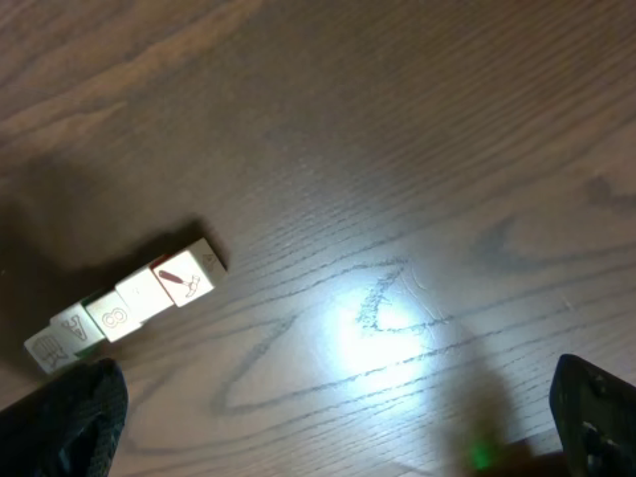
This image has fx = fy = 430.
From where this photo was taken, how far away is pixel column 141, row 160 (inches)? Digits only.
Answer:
11.4
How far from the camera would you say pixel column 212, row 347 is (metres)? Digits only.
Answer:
0.324
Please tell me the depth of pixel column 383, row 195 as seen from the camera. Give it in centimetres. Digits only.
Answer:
27.6
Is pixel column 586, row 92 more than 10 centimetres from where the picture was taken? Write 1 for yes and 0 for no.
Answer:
1
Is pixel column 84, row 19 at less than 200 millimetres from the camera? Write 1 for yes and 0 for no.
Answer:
0
